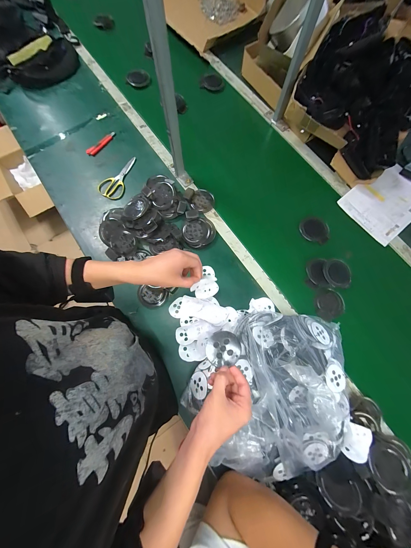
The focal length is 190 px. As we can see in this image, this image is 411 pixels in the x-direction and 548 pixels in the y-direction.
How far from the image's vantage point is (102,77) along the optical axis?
31.47 inches

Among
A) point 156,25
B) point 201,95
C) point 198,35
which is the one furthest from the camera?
point 198,35

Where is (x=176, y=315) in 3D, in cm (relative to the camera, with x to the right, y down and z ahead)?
(-8.6, 12.4, 58.0)

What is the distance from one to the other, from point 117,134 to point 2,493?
0.94 m

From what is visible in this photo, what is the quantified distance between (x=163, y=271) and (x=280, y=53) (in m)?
0.90

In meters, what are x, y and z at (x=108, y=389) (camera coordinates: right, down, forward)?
(-0.123, 0.146, 0.246)

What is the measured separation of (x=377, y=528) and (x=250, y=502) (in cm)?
30.0

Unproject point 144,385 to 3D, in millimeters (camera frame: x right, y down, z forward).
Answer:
(-100, 184, 321)

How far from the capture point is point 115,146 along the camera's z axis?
740 millimetres

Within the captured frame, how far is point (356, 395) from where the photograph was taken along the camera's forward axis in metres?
0.52

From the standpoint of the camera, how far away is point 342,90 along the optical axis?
23.94 inches

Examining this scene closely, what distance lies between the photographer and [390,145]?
2.001 ft

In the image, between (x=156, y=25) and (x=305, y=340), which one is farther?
(x=305, y=340)

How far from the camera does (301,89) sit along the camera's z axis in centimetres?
62.4

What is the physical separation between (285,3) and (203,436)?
1245mm

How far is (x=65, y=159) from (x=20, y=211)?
1.12 meters

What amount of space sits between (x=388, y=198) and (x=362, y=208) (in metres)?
0.11

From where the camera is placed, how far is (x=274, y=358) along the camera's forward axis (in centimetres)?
46.7

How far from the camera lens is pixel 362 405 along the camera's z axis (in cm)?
50.7

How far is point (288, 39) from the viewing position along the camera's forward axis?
657 millimetres

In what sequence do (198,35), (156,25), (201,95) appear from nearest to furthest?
(156,25) → (201,95) → (198,35)

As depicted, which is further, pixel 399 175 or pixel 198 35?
pixel 198 35

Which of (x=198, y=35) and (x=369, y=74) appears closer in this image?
(x=369, y=74)
